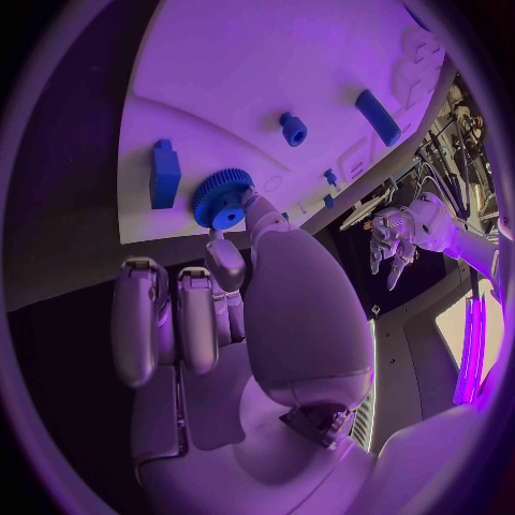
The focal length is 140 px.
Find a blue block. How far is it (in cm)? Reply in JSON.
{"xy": [163, 175], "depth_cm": 5.4}
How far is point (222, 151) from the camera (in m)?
0.088
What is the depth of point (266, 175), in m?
0.134
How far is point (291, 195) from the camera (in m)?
0.199
